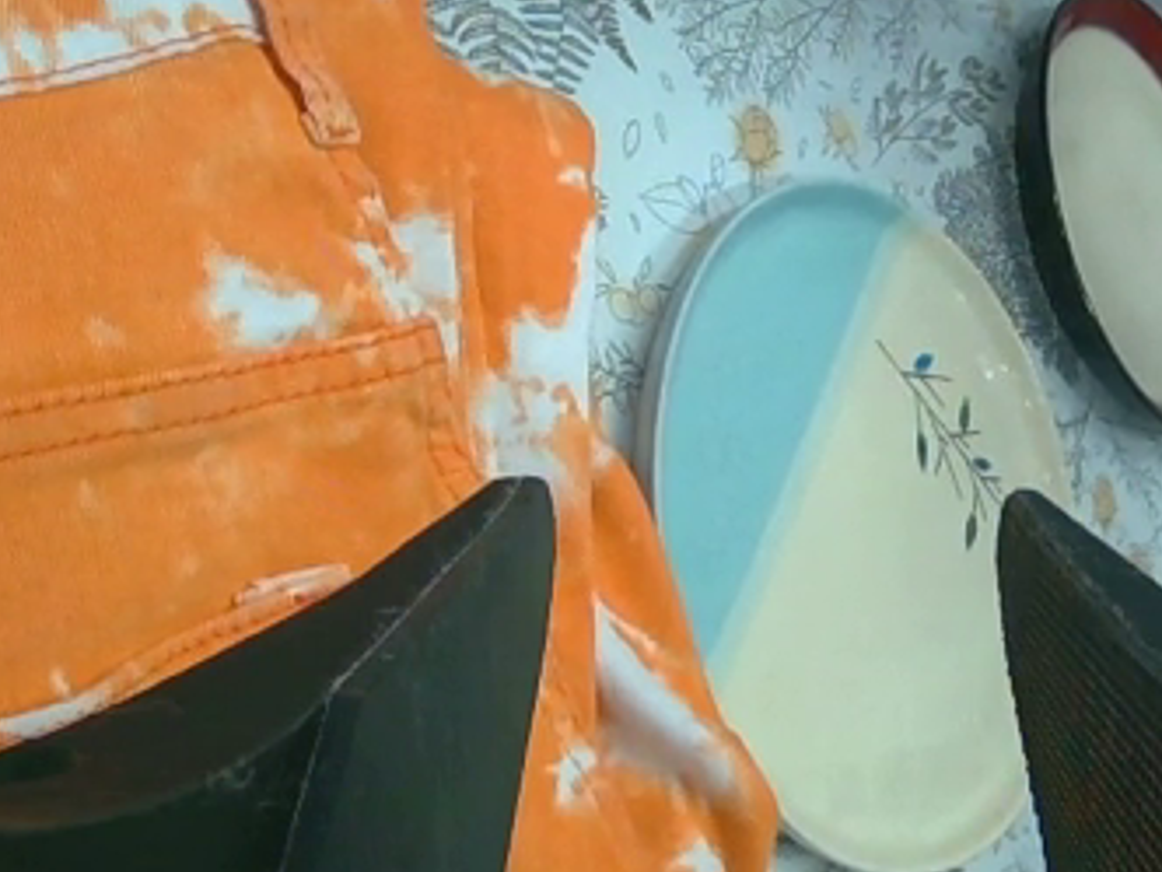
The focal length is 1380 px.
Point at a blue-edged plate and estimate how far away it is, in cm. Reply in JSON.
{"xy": [848, 418], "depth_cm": 41.9}
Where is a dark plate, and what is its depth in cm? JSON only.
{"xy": [1111, 8], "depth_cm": 61.0}
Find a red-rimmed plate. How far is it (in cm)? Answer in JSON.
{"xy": [1128, 166], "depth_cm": 61.9}
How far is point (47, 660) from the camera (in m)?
0.207
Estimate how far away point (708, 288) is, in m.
0.383
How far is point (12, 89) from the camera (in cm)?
21.7
